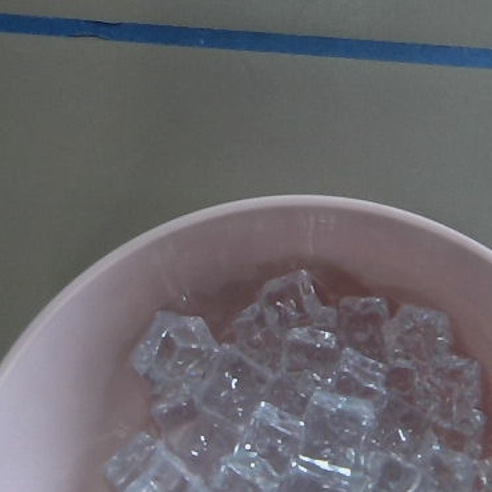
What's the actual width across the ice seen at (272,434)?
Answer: Looks like 19 mm.
